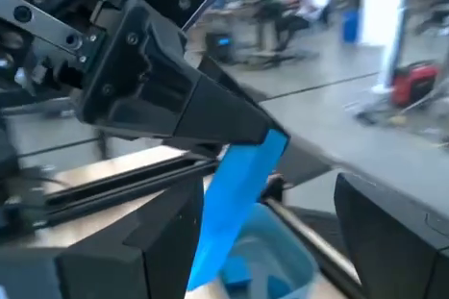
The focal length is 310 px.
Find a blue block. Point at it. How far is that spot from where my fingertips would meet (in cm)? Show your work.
Where the fingertips would meet: at (269, 188), depth ≈ 10.9 cm
Blue block: at (236, 276), depth ≈ 39.5 cm
Forward = object depth - fingertip depth = 39.5 - 10.9 = 28.6 cm
Right of the fingertips ≈ -1.5 cm
Down from the fingertips ≈ 16.1 cm
Straight-line distance = sqrt(forward^2 + right^2 + down^2) = sqrt(28.6^2 + (-1.5)^2 + 16.1^2) = 32.9 cm
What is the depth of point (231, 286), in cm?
38.9
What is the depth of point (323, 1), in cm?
463.5
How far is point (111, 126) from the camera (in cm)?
14.3
